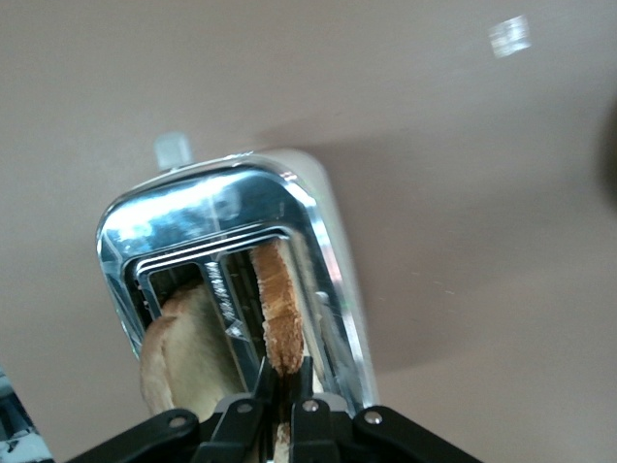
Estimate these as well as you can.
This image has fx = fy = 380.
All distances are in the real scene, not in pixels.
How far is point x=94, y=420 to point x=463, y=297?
~19.7 in
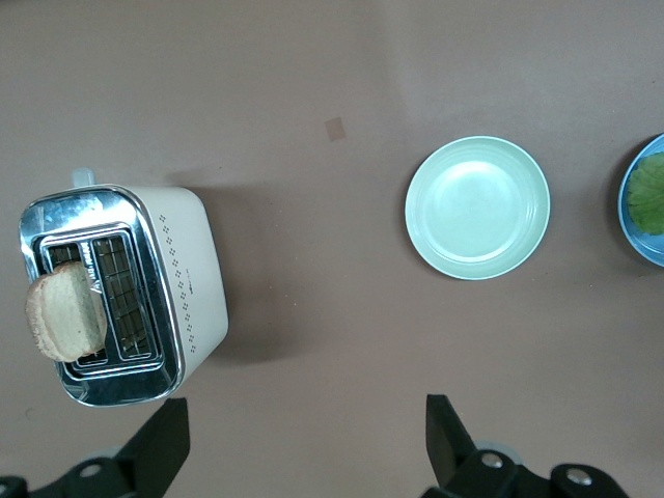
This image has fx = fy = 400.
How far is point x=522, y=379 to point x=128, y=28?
~30.5 in
